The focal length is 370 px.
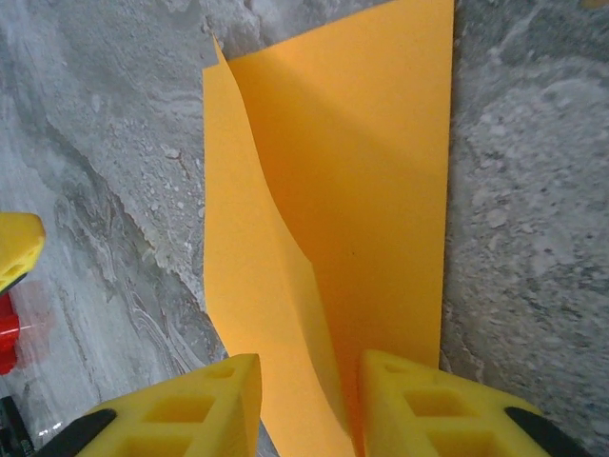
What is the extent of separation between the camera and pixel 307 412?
123 mm

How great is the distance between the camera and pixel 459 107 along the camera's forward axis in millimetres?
85

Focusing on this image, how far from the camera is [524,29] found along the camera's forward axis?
7.5 cm

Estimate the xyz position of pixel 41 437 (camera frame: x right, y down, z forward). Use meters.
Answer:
(-0.257, 0.203, 0.358)

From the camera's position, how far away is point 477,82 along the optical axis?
0.082 metres

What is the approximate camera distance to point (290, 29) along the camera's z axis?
114mm

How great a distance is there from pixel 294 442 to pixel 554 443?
9.5 centimetres

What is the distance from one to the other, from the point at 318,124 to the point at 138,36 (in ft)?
0.393

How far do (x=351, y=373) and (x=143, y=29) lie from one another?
0.564ft

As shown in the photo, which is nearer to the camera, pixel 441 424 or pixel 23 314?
pixel 441 424

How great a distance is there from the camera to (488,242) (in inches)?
3.30

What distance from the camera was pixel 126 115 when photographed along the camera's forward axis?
0.188 m

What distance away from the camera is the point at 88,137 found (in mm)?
220

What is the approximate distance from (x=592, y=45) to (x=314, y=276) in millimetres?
85

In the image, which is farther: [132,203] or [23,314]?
[23,314]

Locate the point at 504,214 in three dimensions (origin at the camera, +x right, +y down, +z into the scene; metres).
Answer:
(0.044, -0.003, 0.081)

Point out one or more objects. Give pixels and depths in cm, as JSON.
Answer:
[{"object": "paper plane", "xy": [381, 190], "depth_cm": 9.8}]

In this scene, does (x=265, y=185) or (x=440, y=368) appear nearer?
(x=440, y=368)
